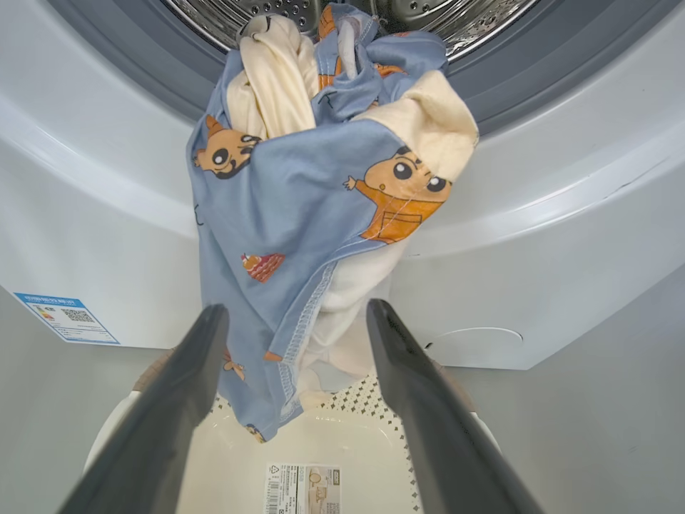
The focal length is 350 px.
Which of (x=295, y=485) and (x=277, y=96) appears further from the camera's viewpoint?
(x=295, y=485)

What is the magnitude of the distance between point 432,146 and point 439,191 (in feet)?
0.057

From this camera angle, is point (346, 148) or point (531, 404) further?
point (531, 404)

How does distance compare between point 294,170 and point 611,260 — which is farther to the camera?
point 611,260

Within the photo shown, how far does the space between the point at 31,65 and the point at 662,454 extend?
659 millimetres

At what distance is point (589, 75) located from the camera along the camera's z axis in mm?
173

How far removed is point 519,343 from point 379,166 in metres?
0.324

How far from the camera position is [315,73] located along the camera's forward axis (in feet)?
0.526

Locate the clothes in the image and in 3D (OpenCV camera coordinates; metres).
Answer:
(308, 208), at (-0.014, -0.020, 0.142)

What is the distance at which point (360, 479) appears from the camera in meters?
0.352

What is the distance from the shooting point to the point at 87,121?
17.1 centimetres

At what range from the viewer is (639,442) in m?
0.423

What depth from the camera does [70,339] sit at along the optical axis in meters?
0.376

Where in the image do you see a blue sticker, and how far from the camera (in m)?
(66,318), 0.332 m

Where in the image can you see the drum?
(208, 11)

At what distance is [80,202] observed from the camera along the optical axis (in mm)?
201

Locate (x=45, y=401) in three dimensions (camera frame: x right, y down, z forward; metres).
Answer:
(-0.324, 0.159, 0.350)

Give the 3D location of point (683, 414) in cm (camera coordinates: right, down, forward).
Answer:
(41.7, 19.3, 45.2)

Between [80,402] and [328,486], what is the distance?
280 mm

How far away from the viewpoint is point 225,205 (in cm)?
14.0

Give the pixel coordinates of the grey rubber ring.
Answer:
(137, 65)
